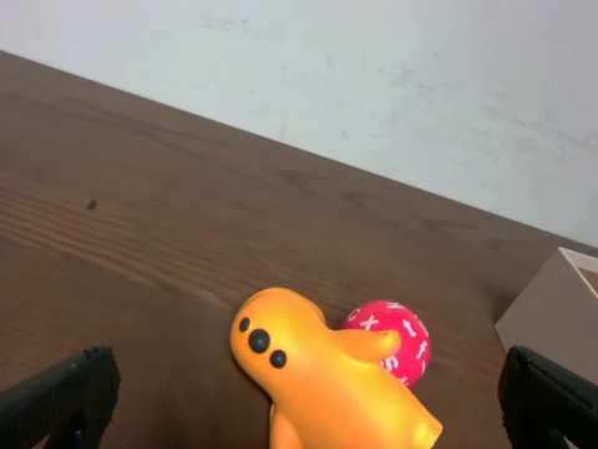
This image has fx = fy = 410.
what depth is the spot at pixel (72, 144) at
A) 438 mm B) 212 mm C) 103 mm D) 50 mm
A)
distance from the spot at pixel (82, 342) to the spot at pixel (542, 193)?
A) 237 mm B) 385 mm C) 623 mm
C)
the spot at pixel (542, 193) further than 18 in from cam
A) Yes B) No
A)
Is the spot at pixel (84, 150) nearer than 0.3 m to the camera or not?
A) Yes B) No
B)
